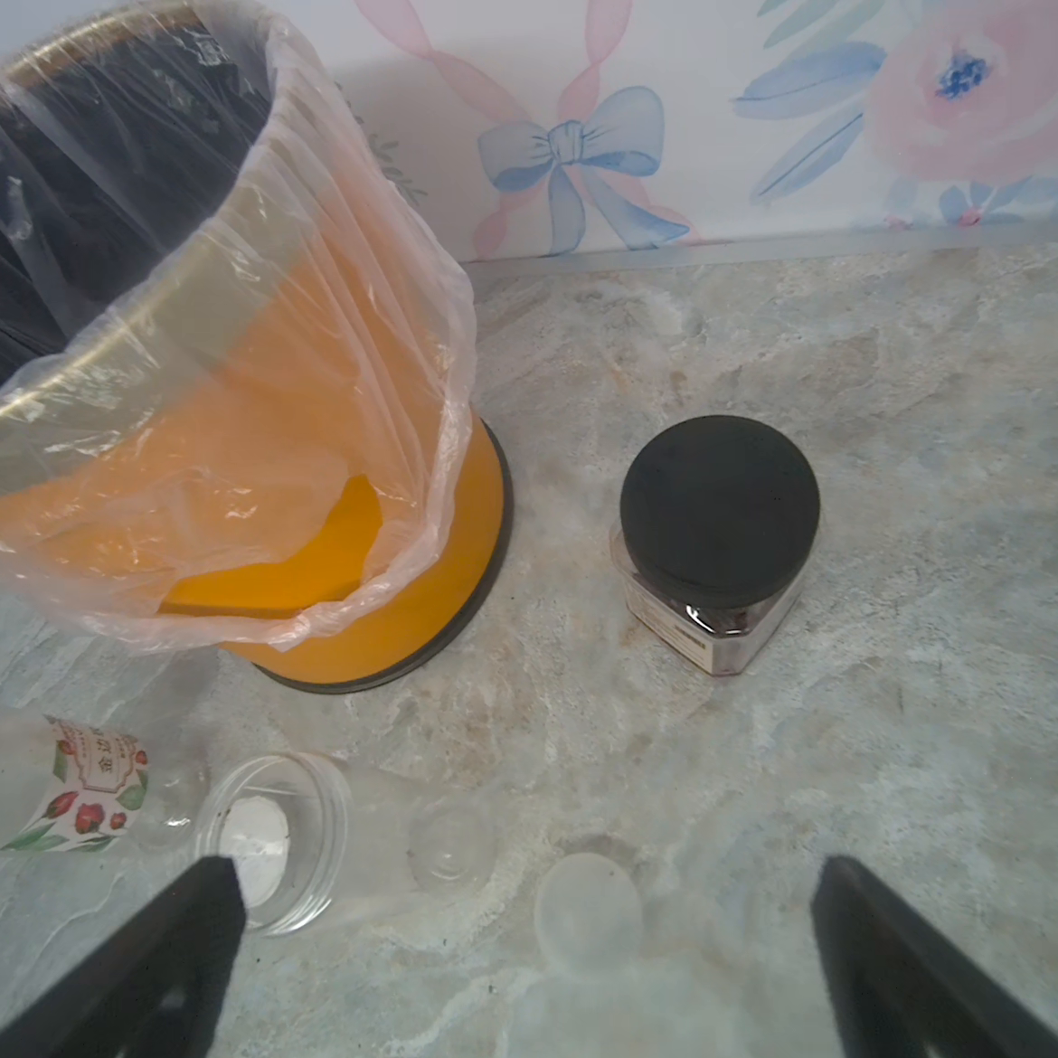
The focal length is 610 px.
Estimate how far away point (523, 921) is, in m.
0.337
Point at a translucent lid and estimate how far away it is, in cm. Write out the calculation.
Pixel: (588, 908)
Edges: (533, 912), (642, 912)
Size in pixels = 642 − 533 = 109 px
Physical size ≈ 5.9 cm
Depth = focal length × physical size / size in pixels = 610 × 5.9 / 109 = 33.0 cm
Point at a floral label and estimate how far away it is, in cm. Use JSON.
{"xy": [88, 798], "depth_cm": 33.4}
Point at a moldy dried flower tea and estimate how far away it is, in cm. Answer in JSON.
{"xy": [728, 616], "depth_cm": 27.2}
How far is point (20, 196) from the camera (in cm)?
29.5
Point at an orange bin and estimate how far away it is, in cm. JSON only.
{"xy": [316, 449], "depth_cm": 24.2}
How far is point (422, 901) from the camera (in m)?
0.353
